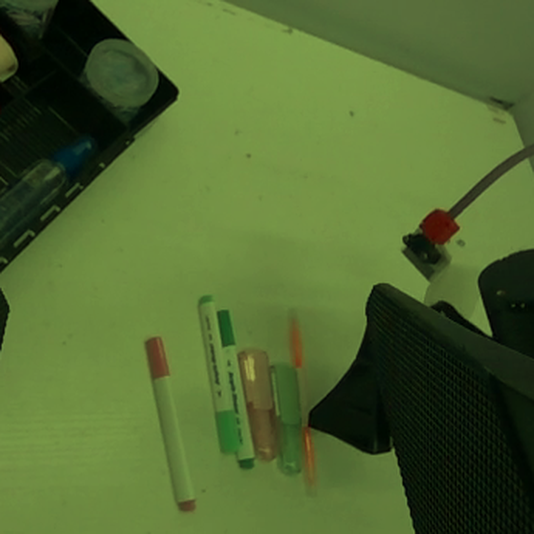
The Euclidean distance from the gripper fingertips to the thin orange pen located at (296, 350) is 39cm.
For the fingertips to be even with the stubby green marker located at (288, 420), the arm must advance 12cm.
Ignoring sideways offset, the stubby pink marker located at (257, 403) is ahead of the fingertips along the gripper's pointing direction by 13cm.
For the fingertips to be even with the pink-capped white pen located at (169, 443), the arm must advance 9cm.
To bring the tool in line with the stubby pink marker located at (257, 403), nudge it right.
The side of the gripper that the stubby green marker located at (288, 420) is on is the right.
